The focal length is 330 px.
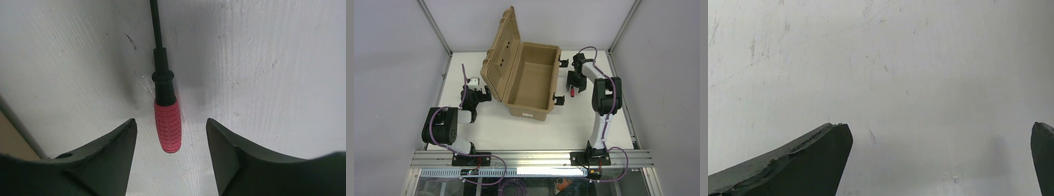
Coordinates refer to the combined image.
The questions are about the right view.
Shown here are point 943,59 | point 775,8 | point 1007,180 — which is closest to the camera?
point 1007,180

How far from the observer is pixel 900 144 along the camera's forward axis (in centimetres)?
19.3

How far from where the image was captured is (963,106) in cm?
19.3

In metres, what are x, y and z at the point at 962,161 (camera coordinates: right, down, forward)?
(0.047, 0.037, 0.185)

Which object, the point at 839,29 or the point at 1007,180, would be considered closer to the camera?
the point at 1007,180

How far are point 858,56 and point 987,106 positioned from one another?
87mm

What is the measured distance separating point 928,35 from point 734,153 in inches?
5.36

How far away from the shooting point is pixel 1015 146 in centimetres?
18.2

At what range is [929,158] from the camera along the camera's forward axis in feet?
0.617

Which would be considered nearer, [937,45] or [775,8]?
[937,45]

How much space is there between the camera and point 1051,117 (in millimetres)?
182

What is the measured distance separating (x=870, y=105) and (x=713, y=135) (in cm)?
9.4

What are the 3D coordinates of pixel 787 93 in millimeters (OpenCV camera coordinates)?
(-56, -3, 212)

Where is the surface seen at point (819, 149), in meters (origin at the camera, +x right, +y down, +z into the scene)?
(-0.022, 0.019, 0.128)

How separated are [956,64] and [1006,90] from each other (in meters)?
0.035

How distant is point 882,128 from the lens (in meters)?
0.197

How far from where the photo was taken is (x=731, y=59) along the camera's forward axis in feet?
0.736

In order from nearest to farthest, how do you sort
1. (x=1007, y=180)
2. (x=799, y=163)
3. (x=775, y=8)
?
(x=799, y=163), (x=1007, y=180), (x=775, y=8)

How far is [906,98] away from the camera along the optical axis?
19.9 centimetres

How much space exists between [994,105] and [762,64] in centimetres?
14.8

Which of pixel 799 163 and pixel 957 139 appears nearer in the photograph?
pixel 799 163

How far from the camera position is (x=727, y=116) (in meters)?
0.214
